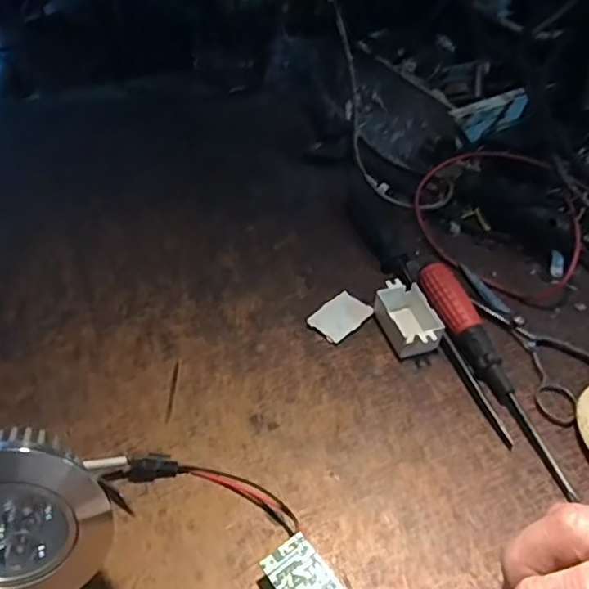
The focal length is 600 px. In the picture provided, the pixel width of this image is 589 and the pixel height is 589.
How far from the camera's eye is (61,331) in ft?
1.226

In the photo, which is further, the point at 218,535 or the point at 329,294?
the point at 329,294

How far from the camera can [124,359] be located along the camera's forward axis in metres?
0.363

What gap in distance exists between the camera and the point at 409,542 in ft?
0.970

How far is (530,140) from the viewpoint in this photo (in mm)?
481

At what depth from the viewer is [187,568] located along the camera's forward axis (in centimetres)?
28.2

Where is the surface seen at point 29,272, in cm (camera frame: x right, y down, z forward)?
(-17.8, -1.5, 40.6)

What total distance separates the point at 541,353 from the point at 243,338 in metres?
0.187

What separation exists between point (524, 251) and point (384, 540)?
0.246 meters

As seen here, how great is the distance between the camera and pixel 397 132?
1.772ft

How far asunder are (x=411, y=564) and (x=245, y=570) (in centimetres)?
8.0

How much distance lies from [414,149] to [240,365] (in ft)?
0.902

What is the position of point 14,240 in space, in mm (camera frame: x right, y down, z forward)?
(-197, -38, 426)

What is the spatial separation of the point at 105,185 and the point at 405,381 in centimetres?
28.6

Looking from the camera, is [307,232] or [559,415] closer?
[559,415]

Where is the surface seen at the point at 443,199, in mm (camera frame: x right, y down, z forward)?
(119, -76, 482)

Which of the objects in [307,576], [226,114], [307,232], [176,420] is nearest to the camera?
[307,576]

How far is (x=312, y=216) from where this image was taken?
463mm

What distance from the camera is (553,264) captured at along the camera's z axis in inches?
17.11

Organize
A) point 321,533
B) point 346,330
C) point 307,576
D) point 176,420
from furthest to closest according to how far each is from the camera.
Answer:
point 346,330
point 176,420
point 321,533
point 307,576

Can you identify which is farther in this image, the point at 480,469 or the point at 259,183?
the point at 259,183

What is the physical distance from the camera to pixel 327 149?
0.505 meters

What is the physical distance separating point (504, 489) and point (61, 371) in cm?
25.5
